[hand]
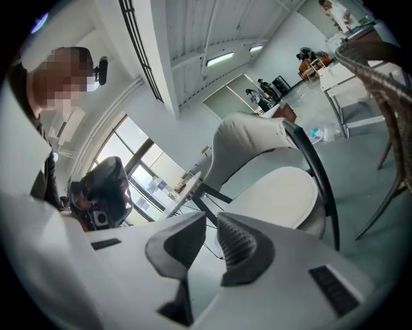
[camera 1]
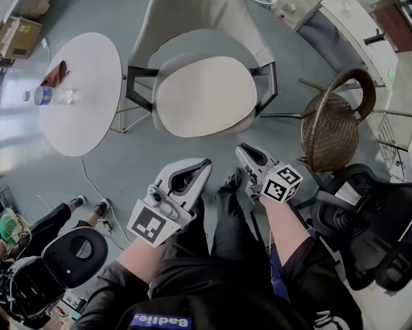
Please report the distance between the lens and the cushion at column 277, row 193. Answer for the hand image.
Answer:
0.29 metres.
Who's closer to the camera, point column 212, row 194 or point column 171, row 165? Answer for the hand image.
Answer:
Point column 212, row 194.
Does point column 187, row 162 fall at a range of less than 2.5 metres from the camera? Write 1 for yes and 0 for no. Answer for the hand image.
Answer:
0
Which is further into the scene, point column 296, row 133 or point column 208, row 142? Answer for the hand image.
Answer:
Point column 208, row 142.
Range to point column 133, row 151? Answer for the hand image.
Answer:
3.19 metres.
